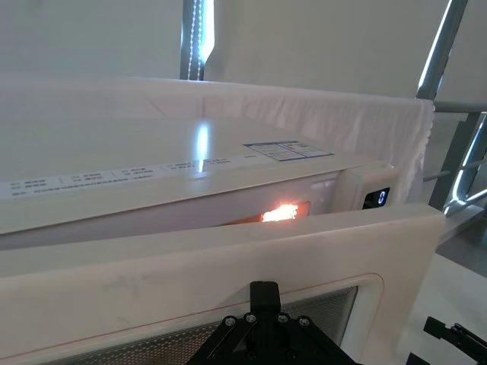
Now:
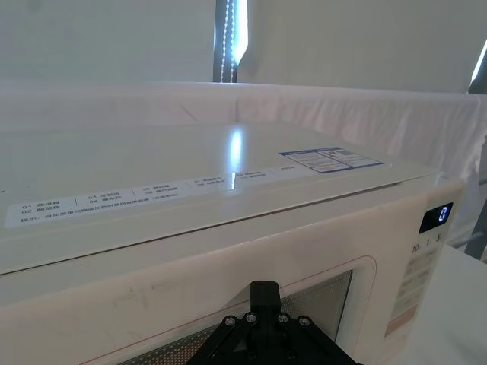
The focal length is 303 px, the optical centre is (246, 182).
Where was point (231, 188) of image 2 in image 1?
[201, 171]
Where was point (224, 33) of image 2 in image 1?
[192, 33]
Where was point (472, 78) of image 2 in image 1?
[419, 85]
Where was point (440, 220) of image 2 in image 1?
[379, 202]
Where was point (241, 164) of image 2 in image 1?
[208, 153]
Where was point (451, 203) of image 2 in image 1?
[388, 188]
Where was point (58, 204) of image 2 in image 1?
[45, 182]
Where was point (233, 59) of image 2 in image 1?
[200, 58]
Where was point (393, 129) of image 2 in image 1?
[348, 128]
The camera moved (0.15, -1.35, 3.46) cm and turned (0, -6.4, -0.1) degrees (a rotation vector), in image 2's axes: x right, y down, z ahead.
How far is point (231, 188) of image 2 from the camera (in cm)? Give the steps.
Same point in image 1: (201, 171)
Lens distortion: small
Corrected for the turn = (201, 171) rotated by (0, 6.4, 0.1) degrees = (235, 171)
Disparity in y = 171 - 188 = -17 px
Pixels from centre = 171 - 182 = -11 px
Depth = (focal length * move down - pixels from centre * move ahead) / disparity = (303 * (-1.35) - (-11) * 3.46) / (-17) = (-409.05 - (-38.06)) / (-17) = -370.99 / (-17) = 21.8 cm
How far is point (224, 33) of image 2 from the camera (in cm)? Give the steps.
Same point in image 1: (192, 33)
Lens distortion: small
Corrected for the turn = (192, 33) rotated by (0, 6.4, 0.1) degrees = (227, 35)
Disparity in x = 227 - 224 = 3 px, too small to triangulate
Estimated depth ~ 69.4 cm
